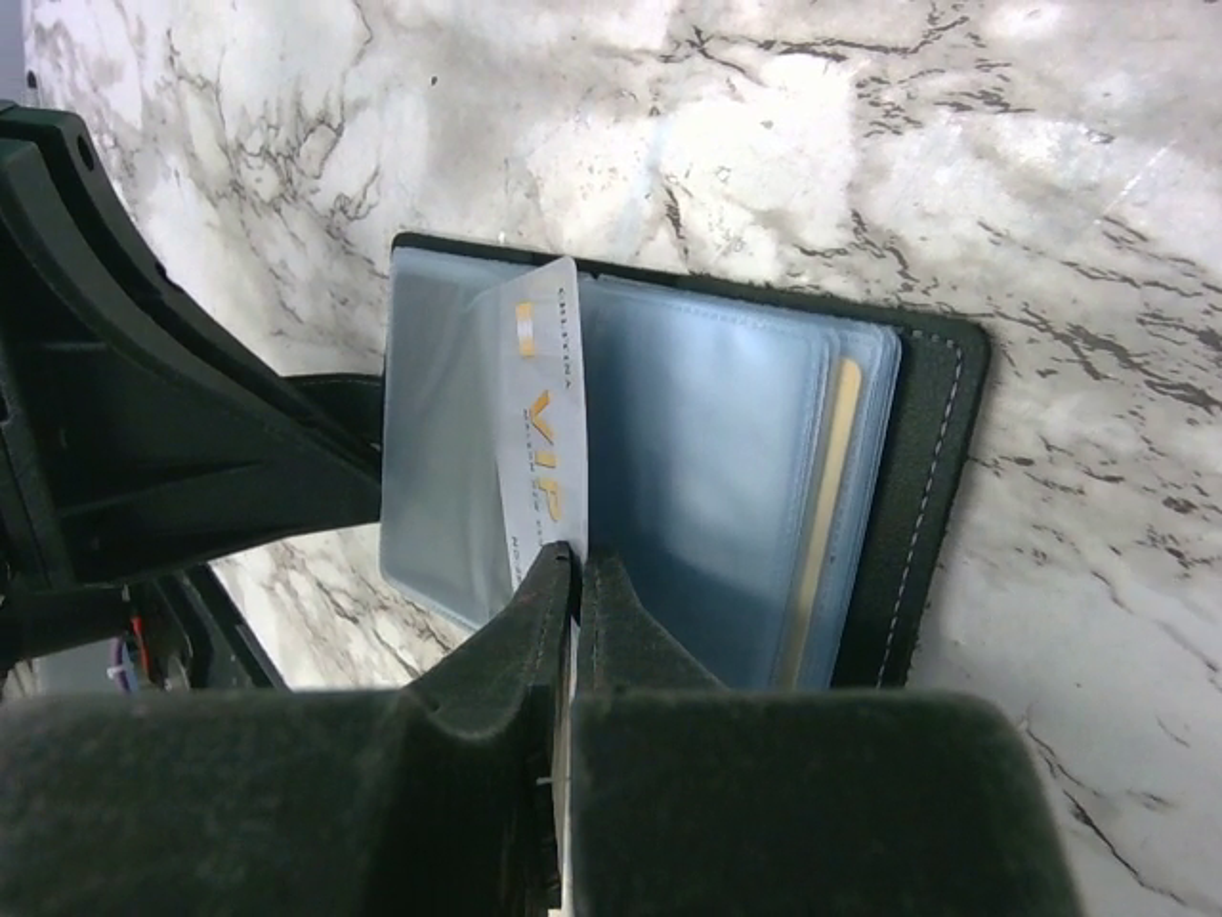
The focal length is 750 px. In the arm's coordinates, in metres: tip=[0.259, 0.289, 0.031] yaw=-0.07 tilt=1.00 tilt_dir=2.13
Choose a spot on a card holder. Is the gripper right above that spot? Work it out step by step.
Card holder: pixel (944, 352)
Spot straight below the gripper: (649, 545)
Offset right in the image ≈ 0.062 m
Offset up in the image ≈ 0.039 m
Image right, in the arm's axes = (cos(yaw), sin(yaw)) = (cos(-0.07), sin(-0.07)) = (0.998, -0.070)
Image up, in the arm's axes = (-sin(yaw), cos(yaw)) = (0.070, 0.998)
Move = offset right * image right + offset up * image up = 0.062 * (0.998, -0.070) + 0.039 * (0.070, 0.998) = (0.065, 0.035) m
New position = tip + move = (0.259, 0.289) + (0.065, 0.035) = (0.324, 0.324) m
Distance to move = sqrt(0.065^2 + 0.035^2) = 0.074 m
Lined up (within 0.02 m)? 0.074 >= 0.02, so no
